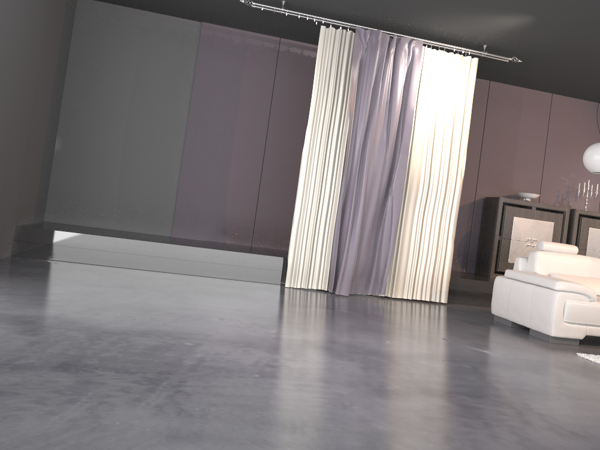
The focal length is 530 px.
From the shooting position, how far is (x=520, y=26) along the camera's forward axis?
532 centimetres

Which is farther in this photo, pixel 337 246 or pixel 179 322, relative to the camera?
pixel 337 246

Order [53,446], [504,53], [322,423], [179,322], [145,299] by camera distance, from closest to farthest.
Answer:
[53,446] → [322,423] → [179,322] → [145,299] → [504,53]

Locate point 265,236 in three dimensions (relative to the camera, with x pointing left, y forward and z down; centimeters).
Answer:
(44, 679, 15)

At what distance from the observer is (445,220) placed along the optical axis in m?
6.02

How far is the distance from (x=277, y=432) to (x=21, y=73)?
4286mm

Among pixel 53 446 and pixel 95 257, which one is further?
pixel 95 257

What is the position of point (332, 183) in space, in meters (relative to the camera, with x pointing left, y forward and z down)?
(-0.36, 5.76, -0.45)

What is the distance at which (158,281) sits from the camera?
4.91 m

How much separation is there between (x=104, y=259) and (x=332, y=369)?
3.41 metres

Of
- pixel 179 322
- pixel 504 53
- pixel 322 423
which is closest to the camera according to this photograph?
pixel 322 423

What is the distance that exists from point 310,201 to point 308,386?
10.9ft

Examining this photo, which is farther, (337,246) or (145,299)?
(337,246)

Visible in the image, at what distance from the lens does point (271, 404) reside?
2220mm

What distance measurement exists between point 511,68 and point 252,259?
4080 millimetres

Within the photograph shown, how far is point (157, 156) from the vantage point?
21.3 feet

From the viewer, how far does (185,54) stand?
21.3 ft

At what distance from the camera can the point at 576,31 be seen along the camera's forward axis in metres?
5.26

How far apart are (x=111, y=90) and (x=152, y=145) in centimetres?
81

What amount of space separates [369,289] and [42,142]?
390 centimetres

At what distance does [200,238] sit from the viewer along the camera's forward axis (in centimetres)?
663

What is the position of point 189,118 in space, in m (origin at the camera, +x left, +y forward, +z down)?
(1.37, 6.53, -1.32)

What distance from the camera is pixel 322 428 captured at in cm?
205
